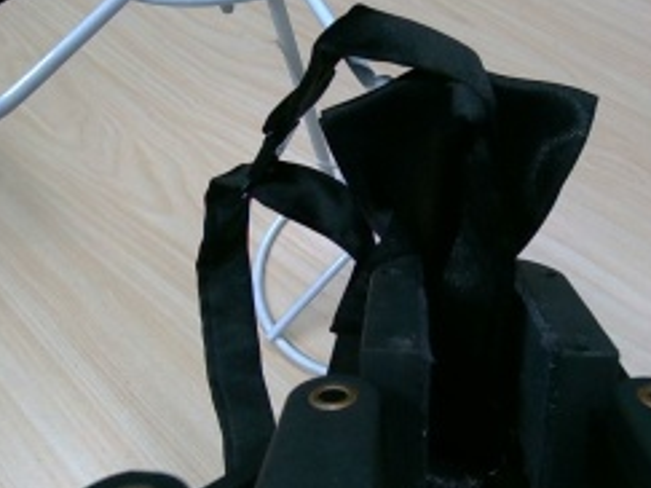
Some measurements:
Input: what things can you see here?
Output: a black fabric item with a strap, black gripper jaws, light metal tubing and a wood-look floor.
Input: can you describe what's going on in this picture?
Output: a black gripper is reaching in from the bottom, with a dark fabric item that has a looped strap between its jaws. behind it there's a pale wood-look floor and some light metal tubing that looks like part of a piece of furniture.
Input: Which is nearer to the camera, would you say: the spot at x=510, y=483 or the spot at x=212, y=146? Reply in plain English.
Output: The spot at x=510, y=483 is in front.
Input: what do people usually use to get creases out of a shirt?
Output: an iron or a steamer
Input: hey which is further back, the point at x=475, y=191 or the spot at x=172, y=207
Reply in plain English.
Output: Probably the spot at x=172, y=207.
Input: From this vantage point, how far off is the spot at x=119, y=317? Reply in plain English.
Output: Around 350 millimetres.
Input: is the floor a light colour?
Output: yes, it's a pale wood-look floor.
